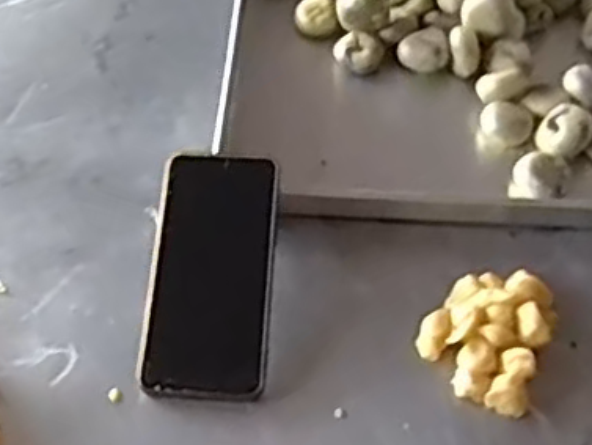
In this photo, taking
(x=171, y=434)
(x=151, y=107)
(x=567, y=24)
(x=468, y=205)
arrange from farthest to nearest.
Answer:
(x=567, y=24)
(x=151, y=107)
(x=468, y=205)
(x=171, y=434)

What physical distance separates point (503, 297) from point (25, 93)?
408 millimetres

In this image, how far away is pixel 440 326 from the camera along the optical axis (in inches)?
22.97

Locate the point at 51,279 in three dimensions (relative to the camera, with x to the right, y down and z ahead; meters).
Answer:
(-0.166, 0.038, 0.623)

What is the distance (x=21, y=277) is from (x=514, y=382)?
32.7 centimetres

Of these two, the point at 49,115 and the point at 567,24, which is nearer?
the point at 49,115

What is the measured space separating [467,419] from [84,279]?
0.27 m

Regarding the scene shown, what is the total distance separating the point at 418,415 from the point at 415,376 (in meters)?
0.03

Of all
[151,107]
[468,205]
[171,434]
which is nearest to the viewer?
[171,434]

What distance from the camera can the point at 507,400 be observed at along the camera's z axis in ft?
1.82

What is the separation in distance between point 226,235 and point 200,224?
0.061ft

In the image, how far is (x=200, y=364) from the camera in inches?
22.11

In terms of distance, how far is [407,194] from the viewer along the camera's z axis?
667 millimetres

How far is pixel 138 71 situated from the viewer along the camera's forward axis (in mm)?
765

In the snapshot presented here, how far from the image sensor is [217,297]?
57.6cm

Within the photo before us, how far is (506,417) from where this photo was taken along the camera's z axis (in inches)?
21.85

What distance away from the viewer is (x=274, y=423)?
55.1cm

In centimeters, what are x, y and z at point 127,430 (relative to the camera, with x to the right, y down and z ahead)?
(-10.0, 12.2, 54.8)

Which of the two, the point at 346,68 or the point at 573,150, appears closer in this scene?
the point at 573,150

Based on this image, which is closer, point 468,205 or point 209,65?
point 468,205

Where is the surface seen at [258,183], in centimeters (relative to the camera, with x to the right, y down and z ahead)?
(-2.6, -2.6, 62.2)

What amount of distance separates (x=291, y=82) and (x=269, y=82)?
0.74 inches

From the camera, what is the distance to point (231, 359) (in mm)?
560
